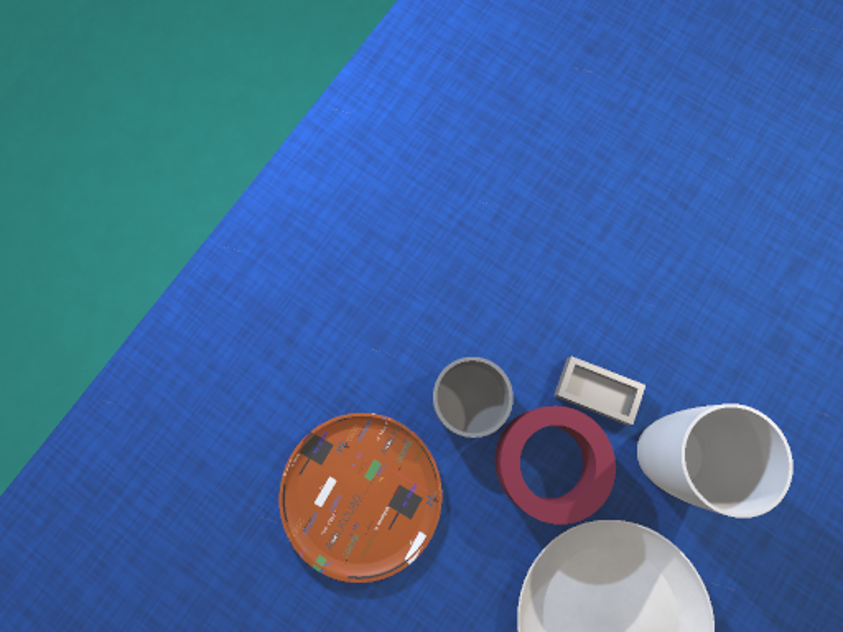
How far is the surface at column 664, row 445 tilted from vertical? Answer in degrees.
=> 2°
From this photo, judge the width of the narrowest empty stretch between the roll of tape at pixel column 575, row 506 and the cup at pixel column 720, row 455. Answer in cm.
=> 3.2cm
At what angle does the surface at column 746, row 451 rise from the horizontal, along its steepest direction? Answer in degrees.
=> 87°
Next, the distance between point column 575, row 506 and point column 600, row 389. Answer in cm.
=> 13.2cm
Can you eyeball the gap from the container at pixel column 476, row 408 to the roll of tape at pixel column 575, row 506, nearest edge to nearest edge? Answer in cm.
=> 0.9cm
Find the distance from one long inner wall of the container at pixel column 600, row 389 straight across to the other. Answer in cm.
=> 3.2cm
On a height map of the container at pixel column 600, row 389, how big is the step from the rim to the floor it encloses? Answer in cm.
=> 1.3cm
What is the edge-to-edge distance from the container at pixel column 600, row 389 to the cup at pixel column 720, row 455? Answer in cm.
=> 1.4cm
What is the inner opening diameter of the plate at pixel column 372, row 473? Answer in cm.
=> 16.4cm
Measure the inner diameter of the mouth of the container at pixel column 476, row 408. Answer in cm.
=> 7.4cm
